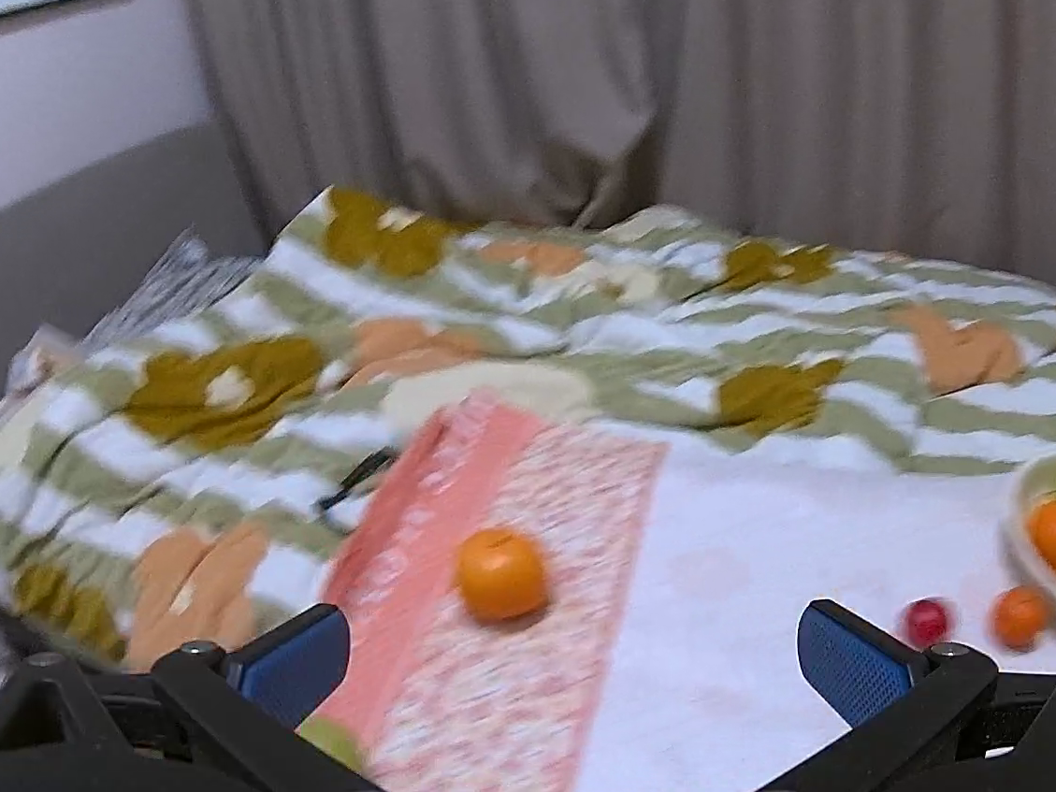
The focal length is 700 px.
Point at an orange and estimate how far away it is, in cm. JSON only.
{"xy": [500, 568], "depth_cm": 39.9}
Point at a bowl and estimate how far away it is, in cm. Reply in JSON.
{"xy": [1035, 480], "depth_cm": 43.5}
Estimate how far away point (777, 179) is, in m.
1.430
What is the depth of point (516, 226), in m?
1.505
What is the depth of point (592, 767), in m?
0.332
